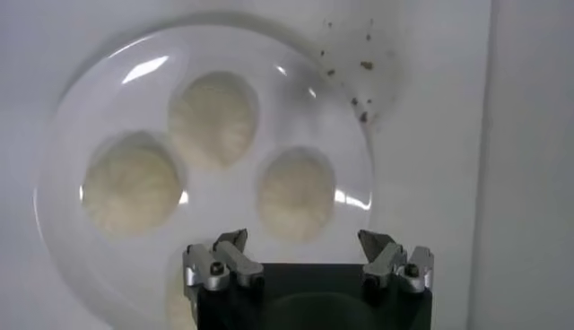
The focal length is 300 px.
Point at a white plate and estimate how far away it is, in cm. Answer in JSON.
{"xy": [117, 271], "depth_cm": 29.7}
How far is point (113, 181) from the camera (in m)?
0.26
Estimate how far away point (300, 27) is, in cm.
31.1
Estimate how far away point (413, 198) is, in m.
0.36
